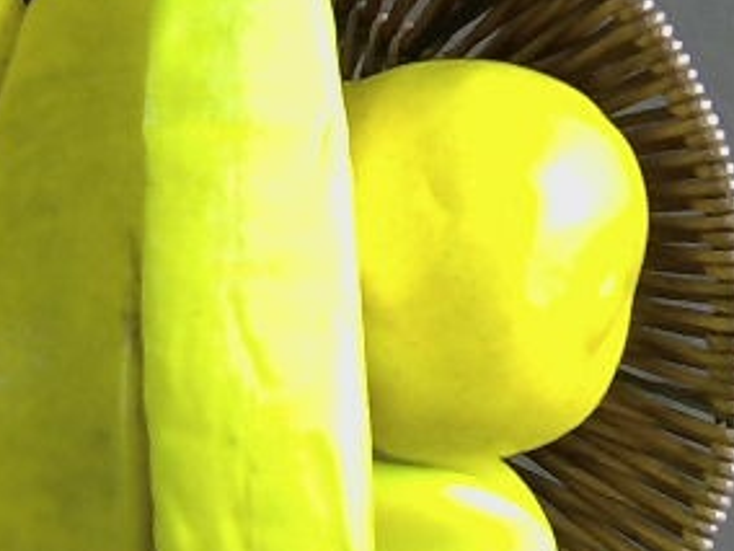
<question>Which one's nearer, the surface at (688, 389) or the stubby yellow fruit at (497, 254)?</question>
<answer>stubby yellow fruit at (497, 254)</answer>
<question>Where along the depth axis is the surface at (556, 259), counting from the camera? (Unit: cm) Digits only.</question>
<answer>21.0</answer>
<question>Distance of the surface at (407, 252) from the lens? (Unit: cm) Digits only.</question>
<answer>20.7</answer>
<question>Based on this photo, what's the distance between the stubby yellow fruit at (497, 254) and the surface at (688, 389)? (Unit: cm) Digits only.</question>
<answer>6.8</answer>
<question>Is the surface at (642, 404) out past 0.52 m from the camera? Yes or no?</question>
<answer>no</answer>
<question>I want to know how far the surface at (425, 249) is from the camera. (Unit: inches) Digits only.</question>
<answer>8.1</answer>
